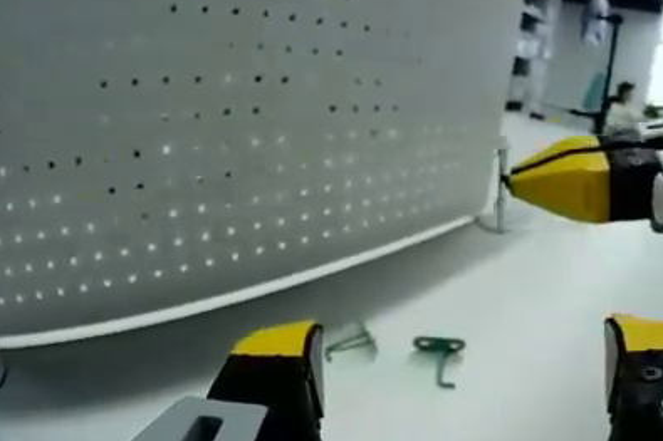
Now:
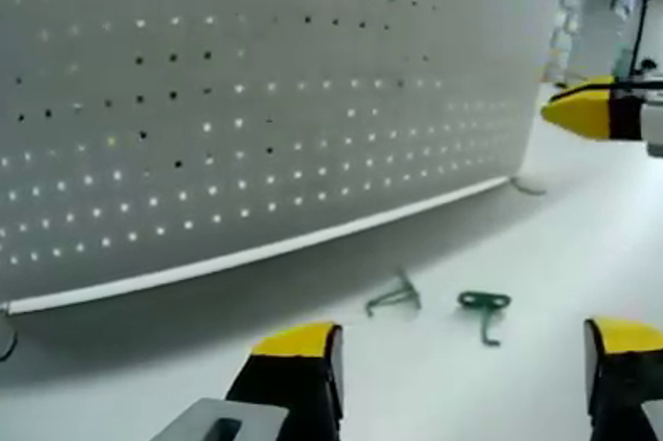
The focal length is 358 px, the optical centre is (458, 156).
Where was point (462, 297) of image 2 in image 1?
[417, 341]
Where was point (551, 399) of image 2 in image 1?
[505, 439]
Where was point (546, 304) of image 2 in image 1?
[503, 345]
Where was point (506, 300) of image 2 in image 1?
[460, 344]
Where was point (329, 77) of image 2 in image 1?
[288, 129]
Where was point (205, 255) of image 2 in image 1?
[175, 301]
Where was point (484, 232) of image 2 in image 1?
[444, 274]
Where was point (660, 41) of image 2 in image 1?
[634, 65]
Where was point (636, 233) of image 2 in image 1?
[602, 268]
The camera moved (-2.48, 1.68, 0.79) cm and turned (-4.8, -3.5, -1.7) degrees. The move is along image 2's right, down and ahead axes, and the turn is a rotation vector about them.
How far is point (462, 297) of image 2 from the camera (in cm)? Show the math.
Same point in image 1: (417, 341)
Lens distortion: too large to triangulate
Depth by eye ≈ 27.7 cm
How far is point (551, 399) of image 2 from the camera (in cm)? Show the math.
Same point in image 1: (505, 439)
Lens distortion: too large to triangulate
Depth by eye ≈ 20.0 cm
